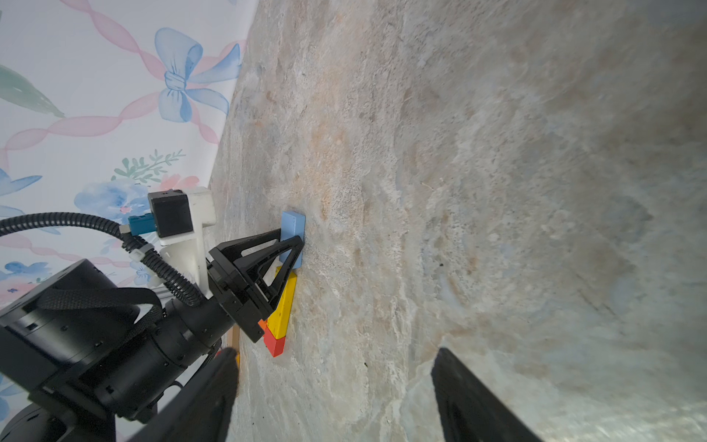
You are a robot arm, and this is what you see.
Question: What distance separates the red block at column 276, row 344 from the camera, in centimetres?
Answer: 33.9

Question: Sighting down the gripper, is the blue block at column 293, row 220 within 3 cm of that line? True or false?
Answer: False.

Question: How far off is the blue block at column 293, row 220 from whoever took this picture, in centimetres?
Answer: 30.1

Question: is the red block at column 276, row 344 on the gripper's right side
True or false?
Answer: False.

